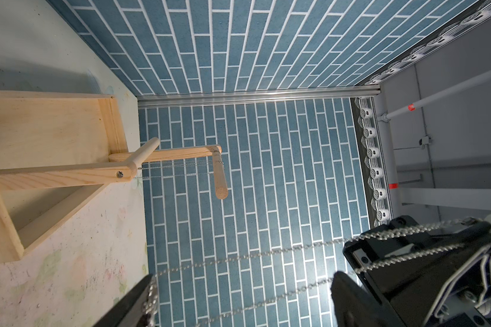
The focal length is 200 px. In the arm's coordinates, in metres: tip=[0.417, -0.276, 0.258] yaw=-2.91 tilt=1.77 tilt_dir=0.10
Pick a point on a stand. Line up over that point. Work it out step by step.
Stand: at (60, 174)
Where the gripper would land: (245, 275)
Error right in the picture ≈ -0.133 m
Error up in the picture ≈ 0.017 m
Picture right, in the arm's axes = (cos(yaw), sin(yaw)) = (cos(-2.91), sin(-2.91)) = (-0.973, -0.230)
Picture up, in the arm's axes = (-sin(yaw), cos(yaw)) = (0.230, -0.973)
Move = error right · picture right + error up · picture up = -0.133 · (-0.973, -0.230) + 0.017 · (0.230, -0.973) = (0.133, 0.014) m
Goal = tip + move = (0.417, -0.276) + (0.133, 0.014) = (0.550, -0.262) m
Distance to move = √(0.133² + 0.014²) = 0.134 m
Lined up before the move (within 0.02 m)? 0.134 ≥ 0.02, so no
